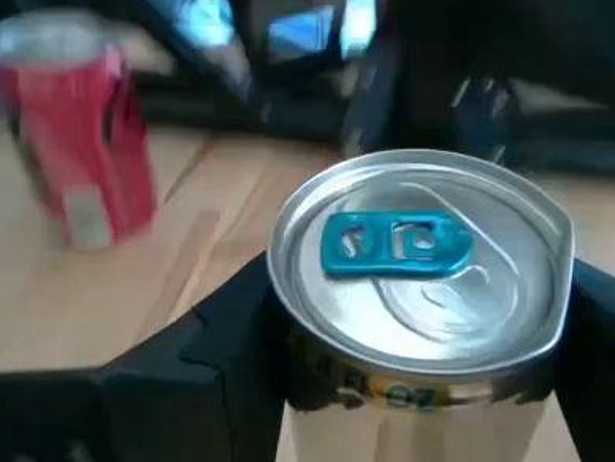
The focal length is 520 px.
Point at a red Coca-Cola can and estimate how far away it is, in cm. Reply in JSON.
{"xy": [65, 96], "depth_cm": 25.4}
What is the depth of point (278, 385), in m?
0.08
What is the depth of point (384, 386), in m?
0.07
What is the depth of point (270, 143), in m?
0.42
